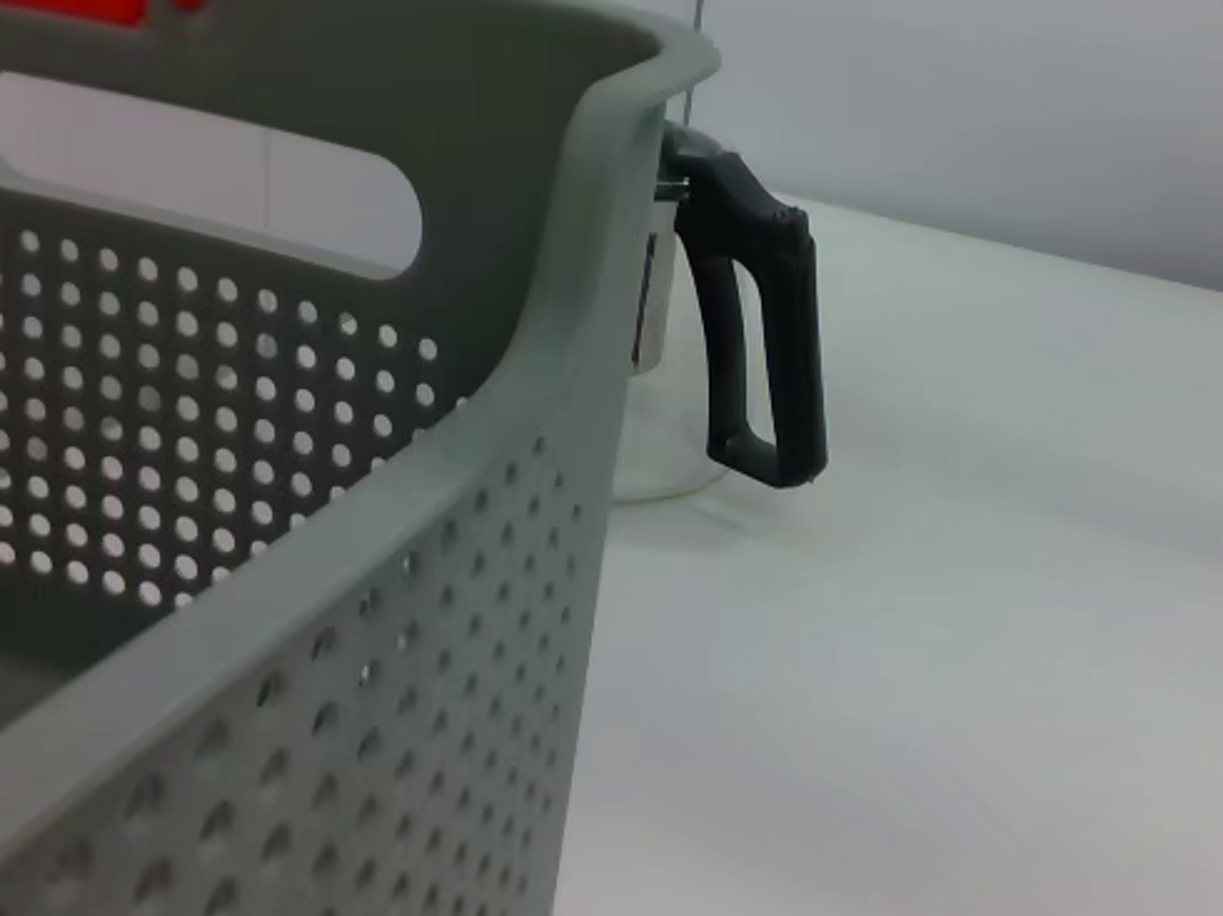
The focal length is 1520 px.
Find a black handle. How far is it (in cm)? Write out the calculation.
Location: (727, 220)
Endpoints: (730, 154), (782, 484)
Span in pixels = sqrt((782 - 730)^2 + (484 - 154)^2) = 334 px
True span ≈ 10.7 cm
Distance = focal length * true span / span in pixels = 1520 * 10.7 / 334 = 48.7 cm
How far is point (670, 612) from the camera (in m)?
0.455
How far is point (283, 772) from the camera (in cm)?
17.2
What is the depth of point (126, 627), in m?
0.373
